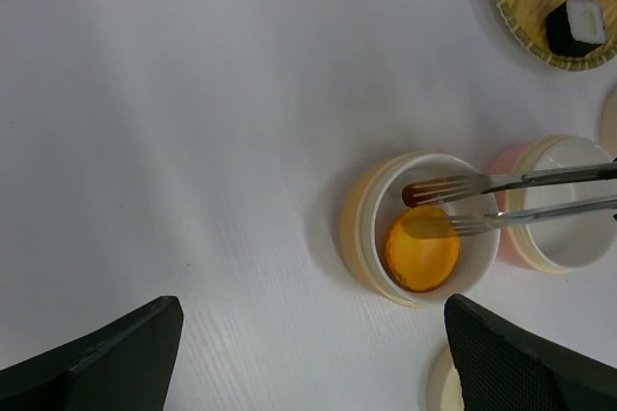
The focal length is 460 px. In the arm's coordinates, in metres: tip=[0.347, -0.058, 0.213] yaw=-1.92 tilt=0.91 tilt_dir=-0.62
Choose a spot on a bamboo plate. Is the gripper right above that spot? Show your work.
Bamboo plate: at (523, 0)
Going straight down, the gripper lands at: (227, 272)
Error right in the picture ≈ 0.252 m
Error up in the picture ≈ 0.229 m
Picture right, in the arm's axes = (cos(yaw), sin(yaw)) = (cos(-1.92), sin(-1.92)) = (-0.342, -0.940)
Picture up, in the arm's axes = (-sin(yaw), cos(yaw)) = (0.940, -0.342)
Move = error right × picture right + error up × picture up = 0.252 × (-0.342, -0.940) + 0.229 × (0.940, -0.342) = (0.129, -0.315) m
Goal = tip + move = (0.347, -0.058) + (0.129, -0.315) = (0.476, -0.373) m
Length of the move = √(0.129² + (-0.315)²) = 0.340 m
Lined up (within 0.02 m)? 0.340 ≥ 0.02, so no
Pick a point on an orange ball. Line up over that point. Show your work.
Orange ball: at (422, 250)
Going straight down, the gripper lands at: (227, 272)
Error right in the picture ≈ 0.139 m
Error up in the picture ≈ 0.015 m
Picture right, in the arm's axes = (cos(yaw), sin(yaw)) = (cos(-1.92), sin(-1.92)) = (-0.342, -0.940)
Picture up, in the arm's axes = (-sin(yaw), cos(yaw)) = (0.940, -0.342)
Move = error right × picture right + error up × picture up = 0.139 × (-0.342, -0.940) + 0.015 × (0.940, -0.342) = (-0.033, -0.136) m
Goal = tip + move = (0.347, -0.058) + (-0.033, -0.136) = (0.314, -0.194) m
Length of the move = √((-0.033)² + (-0.136)²) = 0.140 m
Lined up before the move (within 0.02 m)? 0.140 ≥ 0.02, so no
